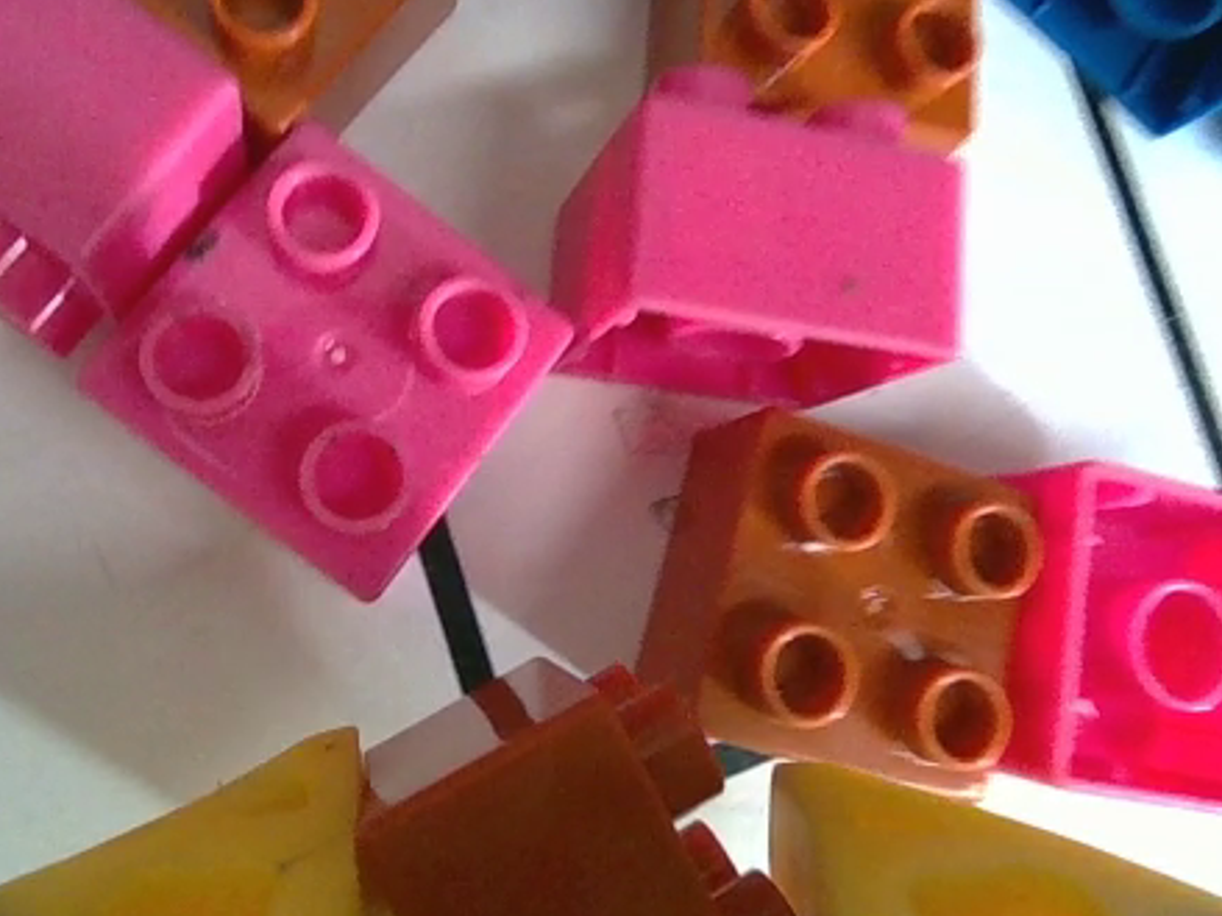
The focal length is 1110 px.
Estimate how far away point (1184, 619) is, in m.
0.113
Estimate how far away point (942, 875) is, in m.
0.071
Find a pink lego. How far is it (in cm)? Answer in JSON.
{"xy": [747, 254], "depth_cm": 9.4}
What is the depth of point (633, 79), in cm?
12.8
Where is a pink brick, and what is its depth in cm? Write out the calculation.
Position in the image: (1167, 655)
Edge pixels: (1165, 796), (1169, 484)
Size in pixels = √((1169 - 1165)² + (796 - 484)²) = 312 px
Real size ≈ 3.0 cm
Depth = focal length × real size / size in pixels = 1110 × 3.0 / 312 = 10.7 cm
